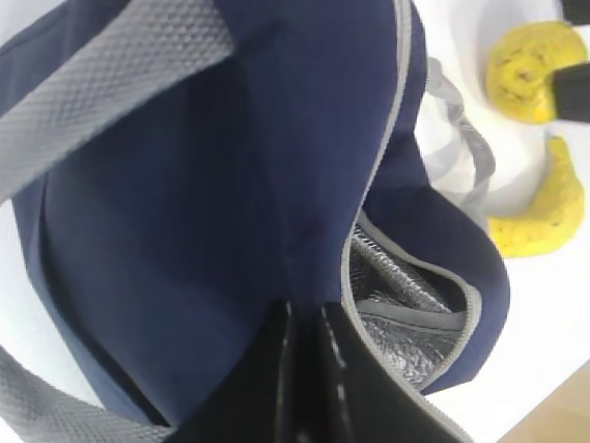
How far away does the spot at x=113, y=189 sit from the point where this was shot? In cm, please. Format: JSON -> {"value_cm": 12.6}
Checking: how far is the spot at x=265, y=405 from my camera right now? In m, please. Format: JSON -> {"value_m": 0.076}
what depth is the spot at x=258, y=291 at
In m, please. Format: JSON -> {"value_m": 0.118}
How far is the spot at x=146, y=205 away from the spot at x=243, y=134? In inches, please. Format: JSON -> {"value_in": 1.3}
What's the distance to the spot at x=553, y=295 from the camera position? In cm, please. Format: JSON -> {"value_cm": 36.9}
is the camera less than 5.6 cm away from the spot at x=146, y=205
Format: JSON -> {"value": false}
